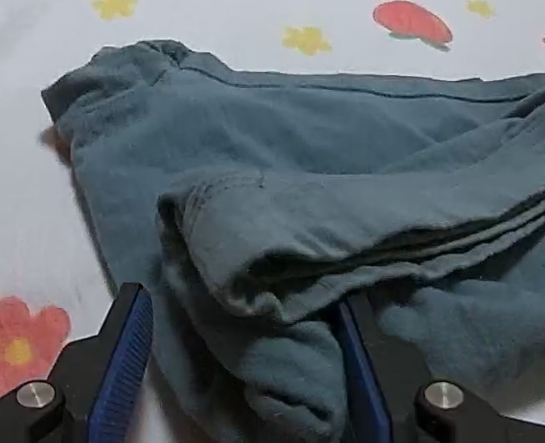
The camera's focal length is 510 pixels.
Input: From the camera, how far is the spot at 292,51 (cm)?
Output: 24.5 cm
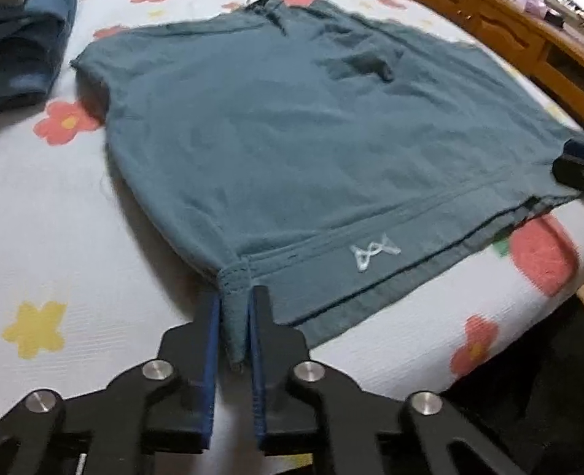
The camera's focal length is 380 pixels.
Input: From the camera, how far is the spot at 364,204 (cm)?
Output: 18.2 cm
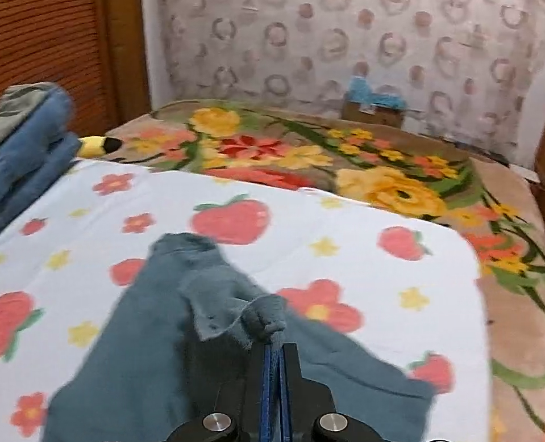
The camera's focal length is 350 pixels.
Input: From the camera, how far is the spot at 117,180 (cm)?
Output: 41.9 cm
